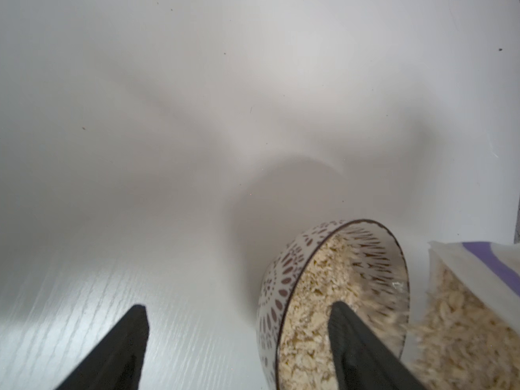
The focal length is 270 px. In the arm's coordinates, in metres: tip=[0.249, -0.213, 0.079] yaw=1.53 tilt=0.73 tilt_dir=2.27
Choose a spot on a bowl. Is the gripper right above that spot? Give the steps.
Bowl: at (379, 264)
Spot straight below the gripper: (179, 254)
Offset right in the picture ≈ 0.118 m
Offset up in the picture ≈ -0.015 m
Picture right, in the arm's axes = (cos(yaw), sin(yaw)) = (cos(1.53), sin(1.53)) = (0.041, 0.999)
Picture up, in the arm's axes = (-sin(yaw), cos(yaw)) = (-0.999, 0.041)
Move = offset right · picture right + offset up · picture up = 0.118 · (0.041, 0.999) + (-0.015) · (-0.999, 0.041) = (0.020, 0.117) m
Goal = tip + move = (0.249, -0.213) + (0.020, 0.117) = (0.269, -0.096) m
Distance to move = √(0.020² + 0.117²) = 0.119 m
Lined up (within 0.02 m)? 0.119 ≥ 0.02, so no
